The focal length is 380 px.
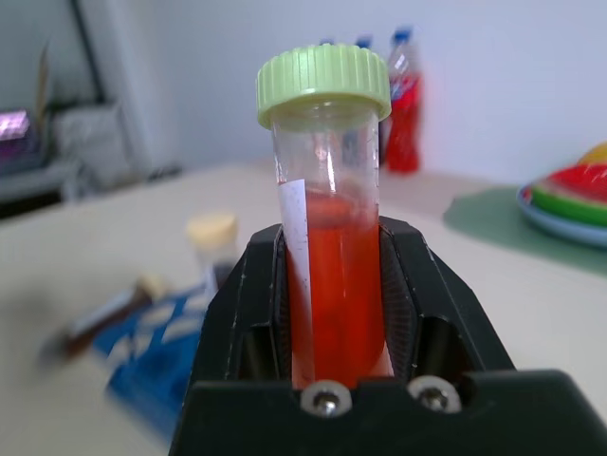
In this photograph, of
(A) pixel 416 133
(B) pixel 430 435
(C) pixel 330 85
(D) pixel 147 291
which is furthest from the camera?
(A) pixel 416 133

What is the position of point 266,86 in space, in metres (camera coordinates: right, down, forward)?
(-0.007, -0.031, 0.082)

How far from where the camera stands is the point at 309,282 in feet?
0.278

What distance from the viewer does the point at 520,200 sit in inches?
18.10

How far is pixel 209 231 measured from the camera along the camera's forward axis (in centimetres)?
24.0

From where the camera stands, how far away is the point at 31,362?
31.8 centimetres

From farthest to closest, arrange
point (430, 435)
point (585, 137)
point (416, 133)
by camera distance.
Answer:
point (416, 133), point (585, 137), point (430, 435)

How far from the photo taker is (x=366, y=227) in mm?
85

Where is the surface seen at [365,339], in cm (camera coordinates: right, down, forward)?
(1.6, 2.6, 8.8)

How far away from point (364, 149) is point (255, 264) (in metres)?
0.035

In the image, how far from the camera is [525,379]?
57mm

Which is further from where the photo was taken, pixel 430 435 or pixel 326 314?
pixel 326 314

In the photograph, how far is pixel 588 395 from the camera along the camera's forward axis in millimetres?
236

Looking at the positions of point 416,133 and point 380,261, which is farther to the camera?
point 416,133

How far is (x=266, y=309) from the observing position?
0.066 meters

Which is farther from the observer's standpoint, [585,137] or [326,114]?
[585,137]

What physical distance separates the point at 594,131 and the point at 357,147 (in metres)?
0.590

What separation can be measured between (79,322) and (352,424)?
1.260ft

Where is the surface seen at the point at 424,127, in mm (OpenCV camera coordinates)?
(234, -182, 684)

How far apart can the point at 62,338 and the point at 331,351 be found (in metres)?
0.347

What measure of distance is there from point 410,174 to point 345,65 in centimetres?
68.9

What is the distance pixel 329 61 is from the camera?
0.076 m

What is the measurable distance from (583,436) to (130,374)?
0.793 feet
